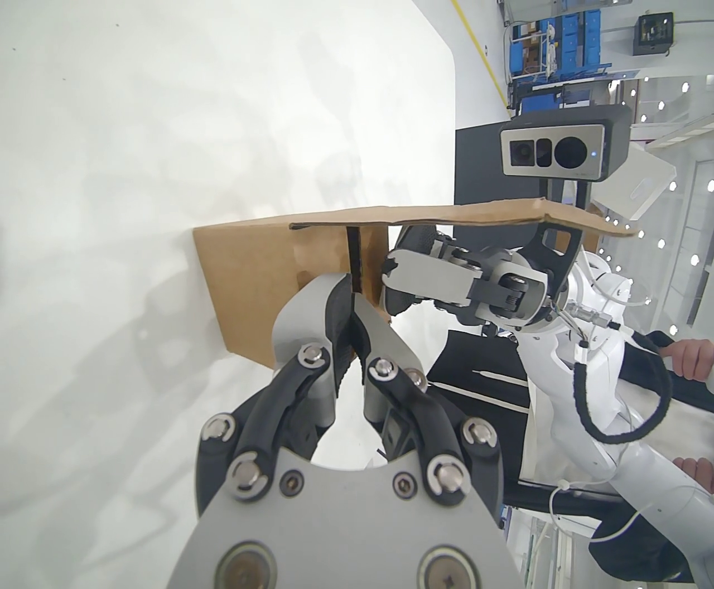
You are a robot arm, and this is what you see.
Which is closest to the camera between pixel (379, 266) and pixel (452, 25)?
pixel (379, 266)
is pixel (268, 571) behind pixel (392, 89) depth-wise
True or false?
false
How far away does pixel (490, 58) sit from the point where this was shot? No need to be exact.
3.70 m
Quick one: pixel (320, 131) or pixel (466, 292), which is farther out from the camera?
pixel (320, 131)
If you stretched a string from pixel (392, 89) straight to pixel (466, 292), how long would it be? No need to be exact.
0.29 m
How far off is pixel (452, 25) from pixel (379, 266)? No need to be exact.
3.46 m
Could you tell me how far apart pixel (268, 571) and pixel (490, 58) really are? No need to be exact.
5.55 m
